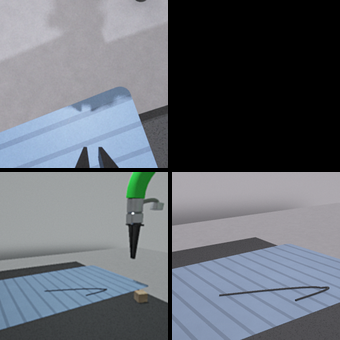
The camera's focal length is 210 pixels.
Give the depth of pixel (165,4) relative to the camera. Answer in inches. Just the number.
39.8
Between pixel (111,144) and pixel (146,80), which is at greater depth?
pixel (146,80)
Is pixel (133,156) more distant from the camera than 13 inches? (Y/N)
N
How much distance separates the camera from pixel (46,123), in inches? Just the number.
9.8
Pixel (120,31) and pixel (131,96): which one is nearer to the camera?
pixel (131,96)
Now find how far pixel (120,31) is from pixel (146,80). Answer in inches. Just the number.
11.0
